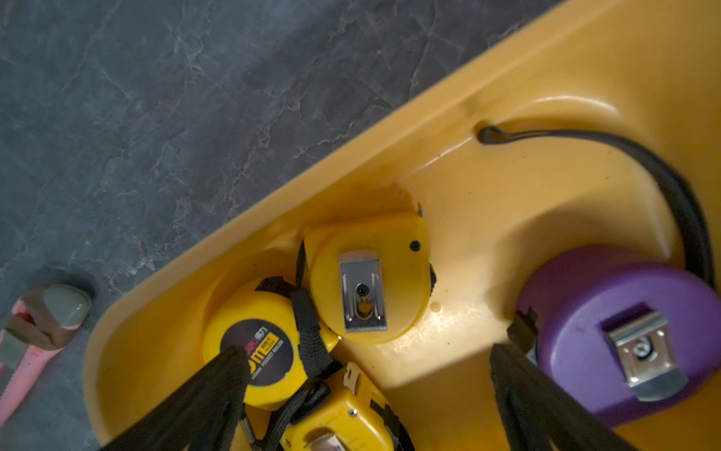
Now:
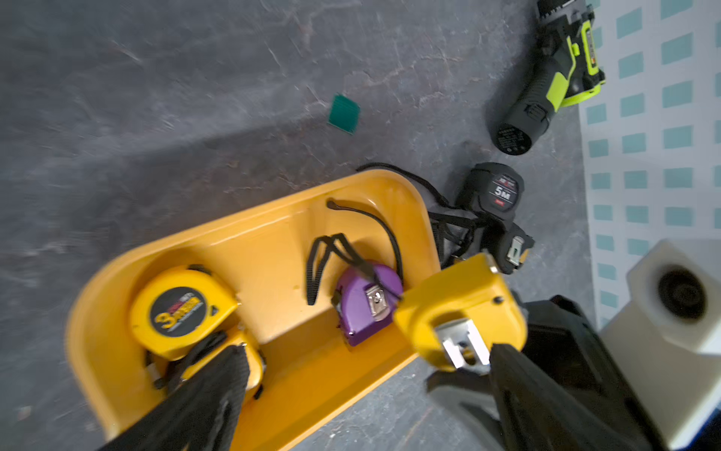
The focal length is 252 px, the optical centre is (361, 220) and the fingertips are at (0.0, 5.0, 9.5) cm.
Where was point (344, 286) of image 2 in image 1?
[541, 313]
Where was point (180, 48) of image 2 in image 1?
out of view
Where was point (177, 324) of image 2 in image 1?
[258, 369]
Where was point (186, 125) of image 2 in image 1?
[217, 60]
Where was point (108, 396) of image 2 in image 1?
out of view
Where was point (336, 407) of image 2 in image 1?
out of view
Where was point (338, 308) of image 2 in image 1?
[532, 358]
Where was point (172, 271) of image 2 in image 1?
[237, 295]
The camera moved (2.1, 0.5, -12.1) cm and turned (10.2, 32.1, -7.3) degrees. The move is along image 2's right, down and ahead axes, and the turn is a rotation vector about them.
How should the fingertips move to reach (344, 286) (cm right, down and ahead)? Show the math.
Same point in image 1: (541, 313)
Lens distortion: small
Corrected for the turn = (541, 313) rotated by (-10.2, -32.1, 7.3) degrees = (369, 357)
Disparity in y = 357 - 286 = 71 px
Pixels from centre = 357 - 220 = 137 px
Depth = (focal length × move down - pixels from centre × move ahead) / disparity = (252 × 0.5 - 137 × (-12.1)) / 71 = (126 - (-1657.7)) / 71 = 1783.7 / 71 = 25.1 cm
Right of the camera ≈ -1.7 cm
Down from the camera ≈ 6.1 cm
Offset = (right, down, depth) - fingertips = (-1.7, 6.1, 25.1) - (0.0, 5.0, 9.5) = (-1.7, 1.1, 15.6) cm
Between the fingers? no
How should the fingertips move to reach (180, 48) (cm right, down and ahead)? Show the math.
Same point in image 1: out of view, so can't triangulate
Estimated depth ≈ 19.8 cm
Right of the camera ≈ -14.3 cm
Down from the camera ≈ -12.7 cm
Offset = (right, down, depth) - fingertips = (-14.3, -12.7, 19.8) - (0.0, 5.0, 9.5) = (-14.3, -17.7, 10.3) cm
Between the fingers? no
